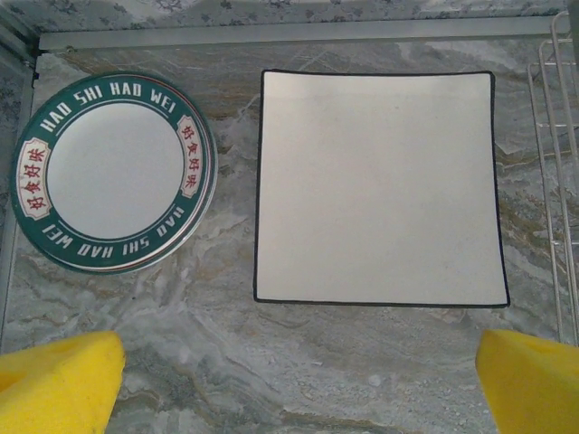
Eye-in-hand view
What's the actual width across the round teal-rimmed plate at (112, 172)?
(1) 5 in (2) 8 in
2
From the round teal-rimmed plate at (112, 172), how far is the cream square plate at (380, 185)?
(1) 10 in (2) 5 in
1
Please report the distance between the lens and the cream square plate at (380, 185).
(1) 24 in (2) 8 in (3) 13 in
3
